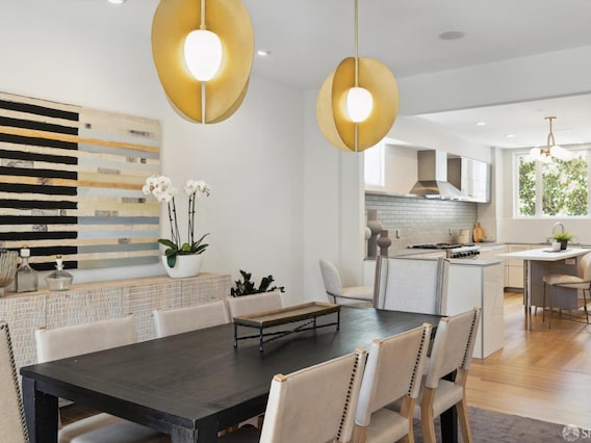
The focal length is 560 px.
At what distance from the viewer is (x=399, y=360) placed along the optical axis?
2.01m

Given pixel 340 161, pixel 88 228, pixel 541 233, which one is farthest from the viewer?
pixel 541 233

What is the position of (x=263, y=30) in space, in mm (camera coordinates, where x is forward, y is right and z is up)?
(4119, -235, 1414)

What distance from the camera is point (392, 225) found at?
7362 mm

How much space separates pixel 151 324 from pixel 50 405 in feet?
5.97

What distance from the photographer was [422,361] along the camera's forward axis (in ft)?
7.27

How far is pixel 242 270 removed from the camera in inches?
203

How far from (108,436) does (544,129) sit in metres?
7.52

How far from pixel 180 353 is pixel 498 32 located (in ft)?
10.9

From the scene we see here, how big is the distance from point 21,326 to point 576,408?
3498 mm

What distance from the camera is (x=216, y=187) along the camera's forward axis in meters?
4.98

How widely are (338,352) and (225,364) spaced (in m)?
0.49

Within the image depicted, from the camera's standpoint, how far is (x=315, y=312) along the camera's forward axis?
273 centimetres

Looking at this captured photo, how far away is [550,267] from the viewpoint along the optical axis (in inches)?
275

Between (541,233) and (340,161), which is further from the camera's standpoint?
(541,233)

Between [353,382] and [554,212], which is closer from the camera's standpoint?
[353,382]

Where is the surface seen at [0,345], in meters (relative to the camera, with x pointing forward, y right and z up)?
(1.49, -0.79, -0.33)

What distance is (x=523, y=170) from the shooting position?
389 inches

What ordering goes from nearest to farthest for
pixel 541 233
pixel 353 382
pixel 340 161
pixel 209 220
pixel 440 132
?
pixel 353 382
pixel 209 220
pixel 340 161
pixel 440 132
pixel 541 233

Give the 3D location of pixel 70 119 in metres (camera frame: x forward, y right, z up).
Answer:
(3.82, -1.54, 0.70)

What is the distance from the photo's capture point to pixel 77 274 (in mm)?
3847

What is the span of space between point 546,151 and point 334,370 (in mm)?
7244

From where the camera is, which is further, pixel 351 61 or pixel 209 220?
pixel 209 220
